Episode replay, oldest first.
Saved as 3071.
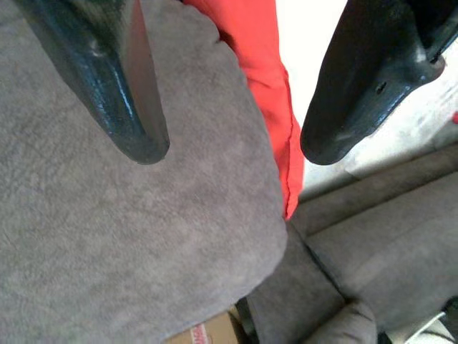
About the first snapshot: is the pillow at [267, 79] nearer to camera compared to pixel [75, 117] no
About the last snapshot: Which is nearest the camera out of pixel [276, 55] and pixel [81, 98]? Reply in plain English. It's pixel [81, 98].
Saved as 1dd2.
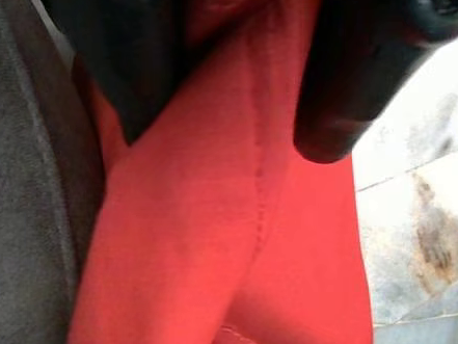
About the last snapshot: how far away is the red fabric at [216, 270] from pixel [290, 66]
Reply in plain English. Approximately 32 mm.
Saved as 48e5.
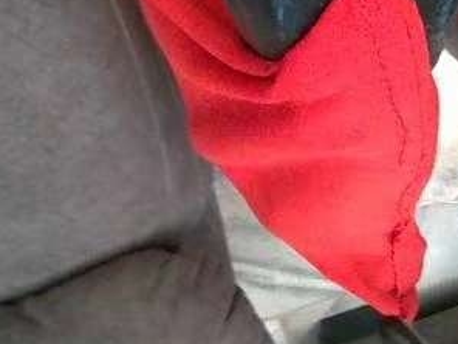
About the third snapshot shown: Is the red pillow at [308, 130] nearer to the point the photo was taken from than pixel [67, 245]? yes
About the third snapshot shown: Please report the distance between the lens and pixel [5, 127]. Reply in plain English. 402 mm, roughly.
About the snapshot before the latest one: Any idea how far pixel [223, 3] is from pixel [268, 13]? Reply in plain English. I'd say 6 mm.
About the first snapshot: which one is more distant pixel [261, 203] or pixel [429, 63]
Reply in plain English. Pixel [261, 203], by depth.
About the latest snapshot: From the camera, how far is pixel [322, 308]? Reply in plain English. Close to 1257 mm.
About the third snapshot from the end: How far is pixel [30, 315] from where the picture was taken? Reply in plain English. About 178 mm from the camera.
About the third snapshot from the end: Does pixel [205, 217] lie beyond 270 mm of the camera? no
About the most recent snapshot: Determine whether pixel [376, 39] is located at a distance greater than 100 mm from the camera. no
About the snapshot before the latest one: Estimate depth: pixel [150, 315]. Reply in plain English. Its depth is about 67 mm.
